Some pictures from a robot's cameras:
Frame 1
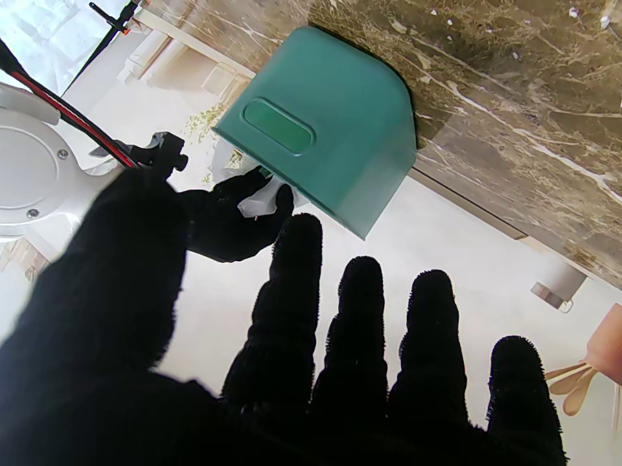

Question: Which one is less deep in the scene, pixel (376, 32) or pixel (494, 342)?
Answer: Pixel (376, 32)

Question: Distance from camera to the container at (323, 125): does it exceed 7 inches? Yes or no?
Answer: Yes

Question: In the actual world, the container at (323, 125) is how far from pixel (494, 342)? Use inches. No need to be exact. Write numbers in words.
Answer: Eighteen inches

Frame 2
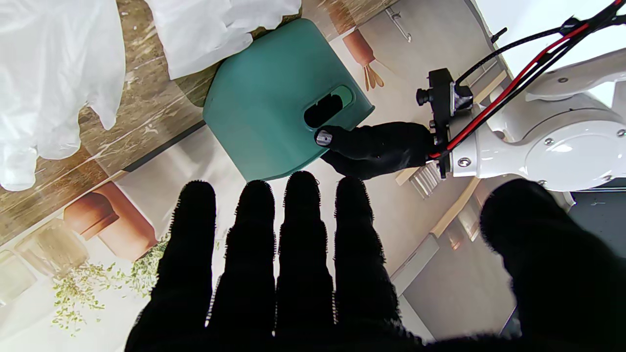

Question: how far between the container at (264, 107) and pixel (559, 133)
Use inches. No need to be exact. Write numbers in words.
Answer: Eleven inches

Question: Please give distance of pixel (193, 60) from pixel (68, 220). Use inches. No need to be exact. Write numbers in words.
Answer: Nineteen inches

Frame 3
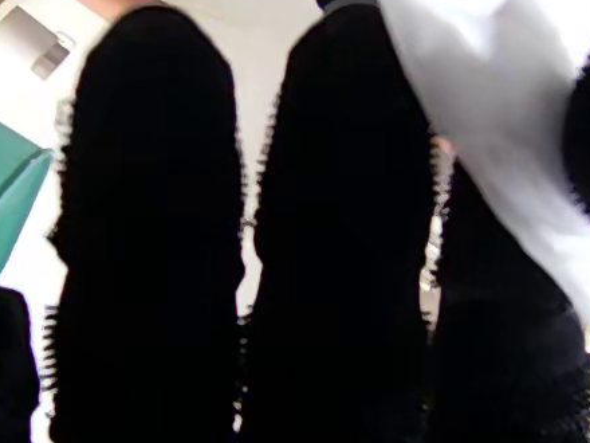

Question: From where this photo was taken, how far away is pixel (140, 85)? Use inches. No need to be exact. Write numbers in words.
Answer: Three inches

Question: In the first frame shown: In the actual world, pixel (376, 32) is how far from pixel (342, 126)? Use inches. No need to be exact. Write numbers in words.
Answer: Three inches

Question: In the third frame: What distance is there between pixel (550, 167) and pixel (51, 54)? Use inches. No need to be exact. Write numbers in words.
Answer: Thirty inches

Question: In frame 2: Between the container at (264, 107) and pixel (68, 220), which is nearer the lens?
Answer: The container at (264, 107)

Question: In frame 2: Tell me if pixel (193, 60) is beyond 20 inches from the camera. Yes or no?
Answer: No

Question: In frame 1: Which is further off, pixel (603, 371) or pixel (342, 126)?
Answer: Pixel (603, 371)

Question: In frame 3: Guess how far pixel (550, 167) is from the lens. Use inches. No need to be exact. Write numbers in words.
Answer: Three inches

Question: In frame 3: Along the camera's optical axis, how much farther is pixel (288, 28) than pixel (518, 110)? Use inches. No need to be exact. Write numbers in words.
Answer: Thirty-two inches

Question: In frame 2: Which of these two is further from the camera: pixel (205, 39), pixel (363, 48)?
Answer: Pixel (363, 48)

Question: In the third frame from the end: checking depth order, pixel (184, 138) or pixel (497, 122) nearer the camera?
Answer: Pixel (497, 122)

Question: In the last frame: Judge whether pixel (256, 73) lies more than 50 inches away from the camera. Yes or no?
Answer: No

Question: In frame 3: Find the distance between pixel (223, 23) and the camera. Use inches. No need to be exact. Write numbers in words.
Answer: Thirty-four inches

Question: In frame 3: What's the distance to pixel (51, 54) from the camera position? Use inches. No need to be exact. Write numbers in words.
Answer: Thirty-one inches

